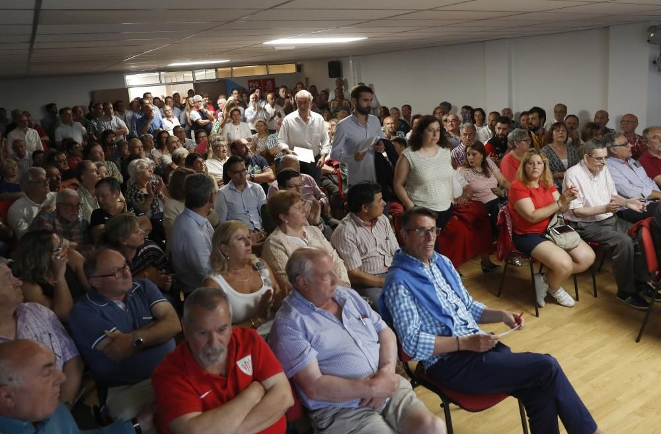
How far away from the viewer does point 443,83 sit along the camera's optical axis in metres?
10.5

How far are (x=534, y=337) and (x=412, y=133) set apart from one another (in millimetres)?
1840

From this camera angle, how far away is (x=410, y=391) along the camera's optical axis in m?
2.28

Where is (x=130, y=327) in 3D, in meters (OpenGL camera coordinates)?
(-0.87, -0.48, -2.36)

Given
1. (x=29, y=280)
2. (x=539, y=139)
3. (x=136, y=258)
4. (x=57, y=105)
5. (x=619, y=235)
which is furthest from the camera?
(x=57, y=105)

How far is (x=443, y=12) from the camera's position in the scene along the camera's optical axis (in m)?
4.29

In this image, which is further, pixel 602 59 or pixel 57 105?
pixel 57 105

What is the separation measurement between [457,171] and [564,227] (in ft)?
4.24

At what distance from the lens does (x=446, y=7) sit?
393 cm

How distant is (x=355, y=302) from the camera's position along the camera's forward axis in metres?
2.39

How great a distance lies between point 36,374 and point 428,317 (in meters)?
1.60

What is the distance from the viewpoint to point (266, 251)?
3.15 m

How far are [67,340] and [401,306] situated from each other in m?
1.43

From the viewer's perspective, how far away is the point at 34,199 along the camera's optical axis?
174 inches

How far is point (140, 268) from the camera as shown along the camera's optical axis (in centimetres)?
307

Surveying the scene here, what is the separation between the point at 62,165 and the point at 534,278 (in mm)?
4753

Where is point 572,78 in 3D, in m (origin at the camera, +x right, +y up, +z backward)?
(3.60, 2.06, -8.05)

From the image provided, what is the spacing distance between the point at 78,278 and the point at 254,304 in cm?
105

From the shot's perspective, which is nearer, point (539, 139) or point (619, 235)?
point (619, 235)

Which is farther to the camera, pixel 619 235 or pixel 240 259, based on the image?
pixel 619 235

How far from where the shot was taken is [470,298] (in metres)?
2.75

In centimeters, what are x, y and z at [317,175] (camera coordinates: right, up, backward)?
(-14, 45, -592)

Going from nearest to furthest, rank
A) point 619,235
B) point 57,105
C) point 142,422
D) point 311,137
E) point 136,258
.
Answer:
point 142,422
point 136,258
point 619,235
point 311,137
point 57,105
